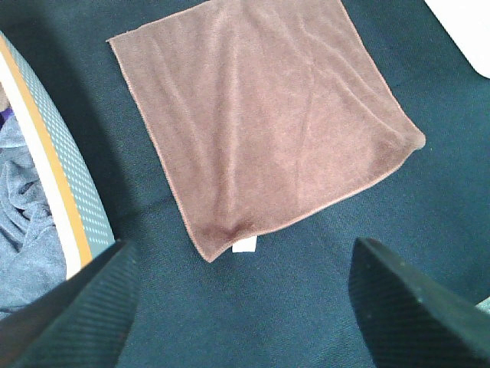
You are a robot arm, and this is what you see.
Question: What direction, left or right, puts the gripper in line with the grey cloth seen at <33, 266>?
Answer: left

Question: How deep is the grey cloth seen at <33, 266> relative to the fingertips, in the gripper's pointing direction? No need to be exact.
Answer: 21 cm

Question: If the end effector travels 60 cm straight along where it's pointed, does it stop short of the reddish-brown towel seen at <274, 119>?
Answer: no

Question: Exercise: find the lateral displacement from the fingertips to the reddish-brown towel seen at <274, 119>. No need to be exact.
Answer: 5 cm right

